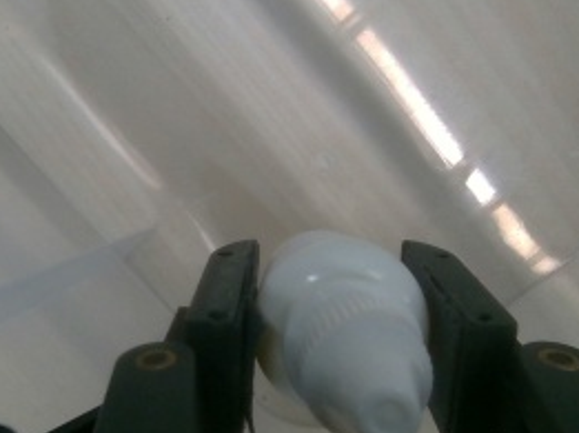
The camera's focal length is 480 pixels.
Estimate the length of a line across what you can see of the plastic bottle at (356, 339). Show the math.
True size ≈ 2.8 cm
Edges: (262, 339), (427, 339)
Size in pixels = 427 − 262 = 165 px
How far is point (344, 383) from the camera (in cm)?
6.6
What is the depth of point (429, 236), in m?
0.154
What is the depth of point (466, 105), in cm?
14.5
